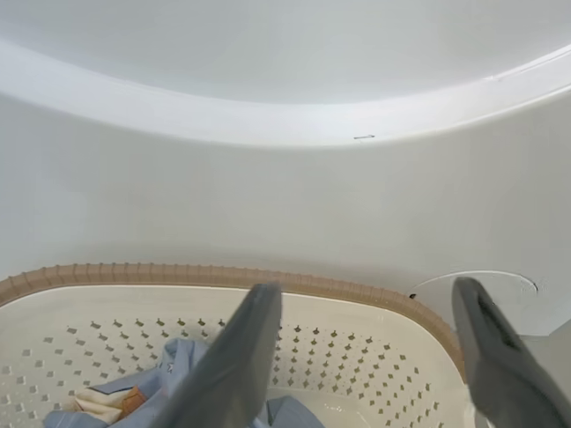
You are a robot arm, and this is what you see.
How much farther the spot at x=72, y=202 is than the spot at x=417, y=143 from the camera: 5.9cm.
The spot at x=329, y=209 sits 24.4cm from the camera.
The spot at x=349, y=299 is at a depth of 26.9cm.
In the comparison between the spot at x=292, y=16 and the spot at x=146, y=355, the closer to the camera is the spot at x=292, y=16.
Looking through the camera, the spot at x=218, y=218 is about 25.9cm away.
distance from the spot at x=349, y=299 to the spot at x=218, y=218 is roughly 9.2cm
